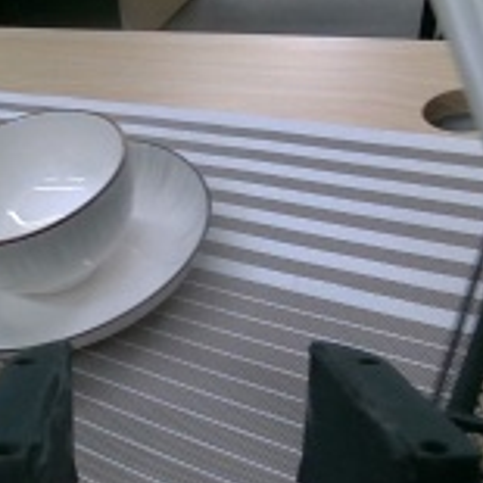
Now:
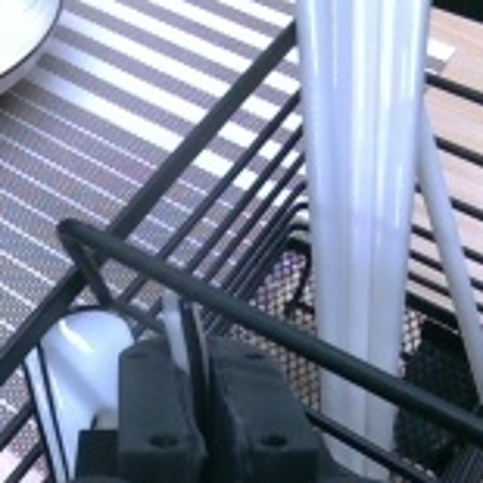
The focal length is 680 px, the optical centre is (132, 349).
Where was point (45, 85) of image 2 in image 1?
[213, 268]
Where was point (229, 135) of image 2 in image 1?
[398, 278]
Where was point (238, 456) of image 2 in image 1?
on the gripper
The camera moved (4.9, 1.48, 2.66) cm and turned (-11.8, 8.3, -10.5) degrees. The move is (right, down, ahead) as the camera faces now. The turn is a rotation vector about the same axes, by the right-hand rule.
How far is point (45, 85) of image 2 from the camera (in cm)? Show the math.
Match in image 1: (213, 268)
Lens distortion: small
Corrected for the turn = (213, 268) rotated by (11.8, -8.3, 10.5) degrees = (143, 130)
Shift in x = 143 - 45 = 98 px
Pixels from centre = 143 - 132 = 11 px
Depth = (focal length · move right - pixels from centre · move ahead) / shift = (680 · 4.9 - 11 · 2.66) / 98 = (3332 - 29.26) / 98 = 3302.74 / 98 = 33.7 cm
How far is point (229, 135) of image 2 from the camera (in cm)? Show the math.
Match in image 1: (398, 278)
Lens distortion: small
Corrected for the turn = (398, 278) rotated by (11.8, -8.3, 10.5) degrees = (318, 180)
Shift in x = 318 - 229 = 89 px
Pixels from centre = 318 - 132 = 186 px
Depth = (focal length · move right - pixels from centre · move ahead) / shift = (680 · 4.9 - 186 · 2.66) / 89 = (3332 - 494.76) / 89 = 2837.24 / 89 = 31.9 cm
